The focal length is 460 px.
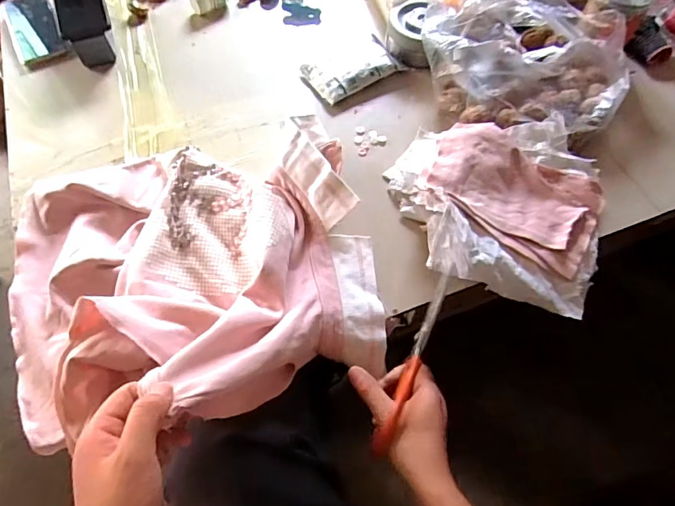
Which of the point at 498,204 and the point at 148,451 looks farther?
the point at 498,204

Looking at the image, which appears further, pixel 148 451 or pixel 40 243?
pixel 40 243

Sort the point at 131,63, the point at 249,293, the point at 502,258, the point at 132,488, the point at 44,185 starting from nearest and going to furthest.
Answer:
the point at 132,488, the point at 249,293, the point at 502,258, the point at 44,185, the point at 131,63

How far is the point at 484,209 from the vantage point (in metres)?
0.545

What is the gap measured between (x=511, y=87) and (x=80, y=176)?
1.912 ft

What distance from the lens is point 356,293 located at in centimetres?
50.8

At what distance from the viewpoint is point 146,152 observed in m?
0.626

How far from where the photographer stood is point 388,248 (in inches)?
22.18

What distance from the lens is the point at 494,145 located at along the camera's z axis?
22.68 inches

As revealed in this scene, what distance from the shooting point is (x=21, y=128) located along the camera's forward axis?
25.60 inches

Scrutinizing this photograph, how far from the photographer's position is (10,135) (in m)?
0.640

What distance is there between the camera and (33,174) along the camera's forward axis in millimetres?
612

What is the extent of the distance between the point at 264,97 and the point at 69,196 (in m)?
0.299

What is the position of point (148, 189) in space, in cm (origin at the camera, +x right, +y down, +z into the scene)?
(-23.4, -7.9, 56.2)

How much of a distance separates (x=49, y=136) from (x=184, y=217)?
0.947 ft

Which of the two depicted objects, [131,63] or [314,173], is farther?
[131,63]

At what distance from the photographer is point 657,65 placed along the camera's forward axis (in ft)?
2.366

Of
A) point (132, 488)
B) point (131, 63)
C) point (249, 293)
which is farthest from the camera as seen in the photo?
point (131, 63)

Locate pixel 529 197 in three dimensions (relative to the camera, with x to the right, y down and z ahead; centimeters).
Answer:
(24.0, -6.9, 57.0)

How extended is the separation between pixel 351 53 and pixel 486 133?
255 mm

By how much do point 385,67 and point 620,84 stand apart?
321 millimetres

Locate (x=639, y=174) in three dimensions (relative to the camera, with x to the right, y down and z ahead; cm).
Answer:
(41.4, -10.7, 62.5)

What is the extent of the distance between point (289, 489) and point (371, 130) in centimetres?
46.8
